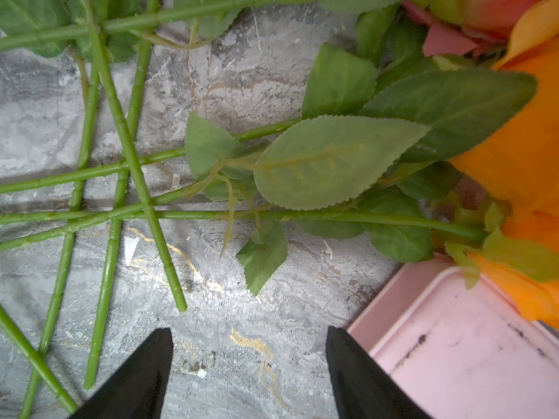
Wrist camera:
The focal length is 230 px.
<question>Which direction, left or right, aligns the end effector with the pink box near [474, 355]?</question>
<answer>right</answer>
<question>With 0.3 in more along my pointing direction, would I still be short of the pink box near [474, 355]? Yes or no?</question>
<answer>yes</answer>
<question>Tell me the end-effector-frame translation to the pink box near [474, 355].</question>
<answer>4.7 in to the right, 1.4 in down, 0.7 in forward</answer>
